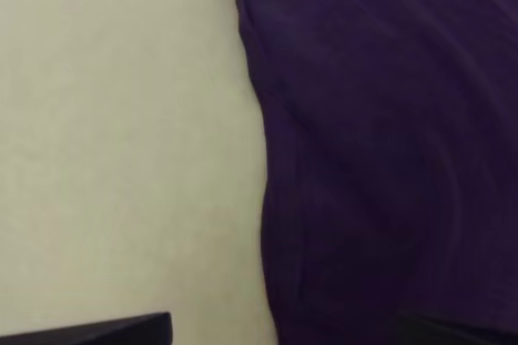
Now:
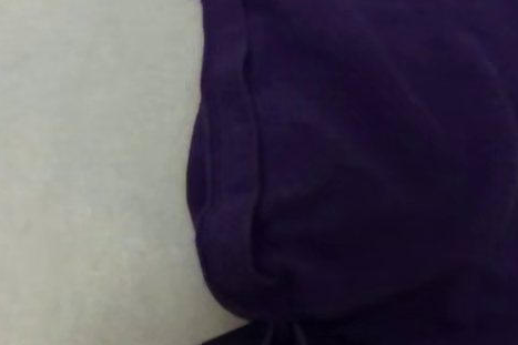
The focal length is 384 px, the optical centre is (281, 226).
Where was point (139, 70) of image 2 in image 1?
[224, 158]
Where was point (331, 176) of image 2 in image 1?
[339, 235]
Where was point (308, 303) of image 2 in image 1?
[324, 305]
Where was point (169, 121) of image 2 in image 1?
[245, 194]
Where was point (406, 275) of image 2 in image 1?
[379, 292]
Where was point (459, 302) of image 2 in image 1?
[410, 309]
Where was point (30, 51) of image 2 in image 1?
[140, 130]
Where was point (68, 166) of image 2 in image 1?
[179, 218]
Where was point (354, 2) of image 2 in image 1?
[360, 118]
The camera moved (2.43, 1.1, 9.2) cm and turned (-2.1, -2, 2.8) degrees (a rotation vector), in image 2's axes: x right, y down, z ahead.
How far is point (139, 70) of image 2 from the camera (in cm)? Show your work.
Match in image 1: (224, 158)
Lens distortion: too large to triangulate
Depth by eye ≈ 12.5 cm
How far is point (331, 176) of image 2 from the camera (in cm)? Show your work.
Match in image 1: (339, 235)
Lens distortion: small
Without the rotation = (339, 235) rotated by (2.1, 2, -2.8) degrees = (353, 218)
Disparity in y = 218 − 176 = 42 px
Pixels from centre = 218 − 226 = -8 px
Depth = (focal length × move down − pixels from centre × move ahead) / disparity = (384 × 1.1 − (-8) × 9.2) / 42 = (422.4 − (-73.6)) / 42 = 496 / 42 = 11.8 cm
